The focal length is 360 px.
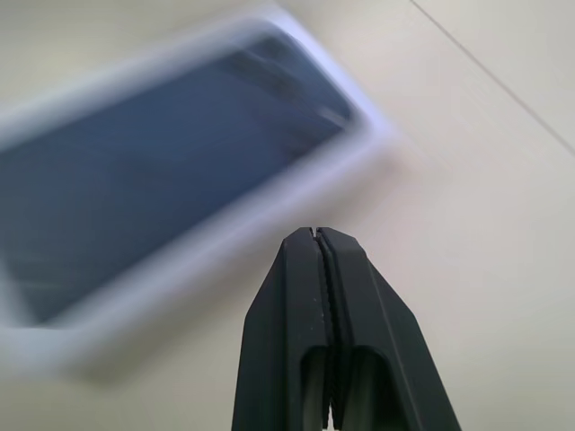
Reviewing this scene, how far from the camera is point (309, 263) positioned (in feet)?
0.244

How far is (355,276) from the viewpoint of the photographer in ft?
0.231

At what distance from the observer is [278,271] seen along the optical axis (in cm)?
7.4

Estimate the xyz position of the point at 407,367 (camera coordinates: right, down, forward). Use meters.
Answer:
(0.020, 0.025, 0.058)

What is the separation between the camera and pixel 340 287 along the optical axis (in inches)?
2.67

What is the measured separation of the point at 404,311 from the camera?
0.068 m

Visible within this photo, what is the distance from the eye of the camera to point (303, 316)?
0.204 ft

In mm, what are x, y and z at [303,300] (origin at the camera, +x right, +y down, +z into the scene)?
(4, 16, 65)

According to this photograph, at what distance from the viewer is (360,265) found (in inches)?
2.89

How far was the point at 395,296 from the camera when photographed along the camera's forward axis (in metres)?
0.071

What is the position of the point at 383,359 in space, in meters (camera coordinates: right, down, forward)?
(0.016, 0.023, 0.057)

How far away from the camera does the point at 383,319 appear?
0.064 meters
